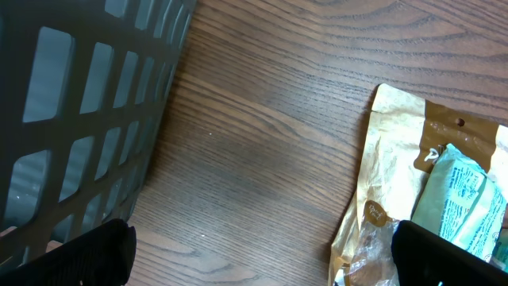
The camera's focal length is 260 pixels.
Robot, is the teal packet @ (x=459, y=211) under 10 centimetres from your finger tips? No
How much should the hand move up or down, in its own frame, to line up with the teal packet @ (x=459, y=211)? Down: 5.9 centimetres
